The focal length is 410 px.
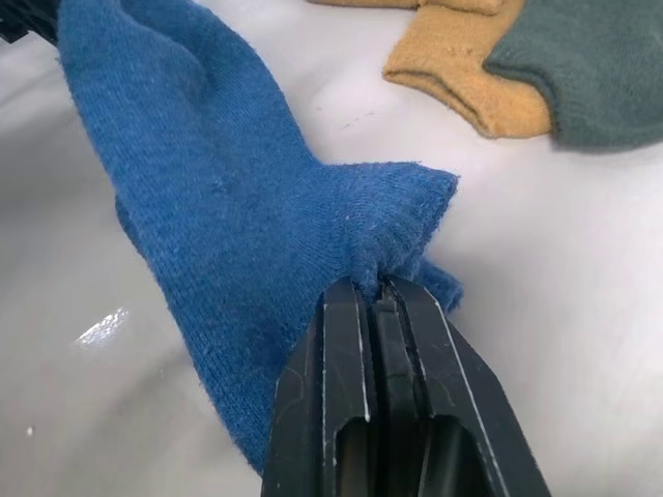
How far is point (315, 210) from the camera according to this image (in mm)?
123

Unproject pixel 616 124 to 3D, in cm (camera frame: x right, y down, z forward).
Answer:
(11.7, -4.9, 16.1)

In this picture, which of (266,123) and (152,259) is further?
(266,123)

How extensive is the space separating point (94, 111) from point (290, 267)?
0.069 metres

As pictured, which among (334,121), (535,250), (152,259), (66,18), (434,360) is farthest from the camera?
(334,121)

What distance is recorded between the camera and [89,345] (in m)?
0.150

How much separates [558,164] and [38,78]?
288 mm

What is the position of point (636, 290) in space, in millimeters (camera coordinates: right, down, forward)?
(105, 14, 137)

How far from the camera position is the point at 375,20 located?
0.766 ft

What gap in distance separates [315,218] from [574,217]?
4.04 inches

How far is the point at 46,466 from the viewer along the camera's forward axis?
5.12 inches

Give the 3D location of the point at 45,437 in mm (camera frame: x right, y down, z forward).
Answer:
(-93, 63, 135)

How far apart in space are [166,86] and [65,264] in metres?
0.094

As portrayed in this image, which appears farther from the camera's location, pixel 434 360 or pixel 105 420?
pixel 105 420

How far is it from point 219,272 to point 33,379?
0.100 metres

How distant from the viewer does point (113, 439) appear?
132mm

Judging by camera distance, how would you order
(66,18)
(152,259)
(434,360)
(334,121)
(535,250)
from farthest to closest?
1. (334,121)
2. (535,250)
3. (66,18)
4. (152,259)
5. (434,360)

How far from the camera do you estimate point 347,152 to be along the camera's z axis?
0.601ft

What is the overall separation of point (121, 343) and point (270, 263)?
0.077 metres

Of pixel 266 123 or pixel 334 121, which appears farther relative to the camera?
pixel 334 121

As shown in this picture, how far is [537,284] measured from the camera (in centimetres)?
14.1

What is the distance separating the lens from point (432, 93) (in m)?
0.195

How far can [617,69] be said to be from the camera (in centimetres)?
17.6
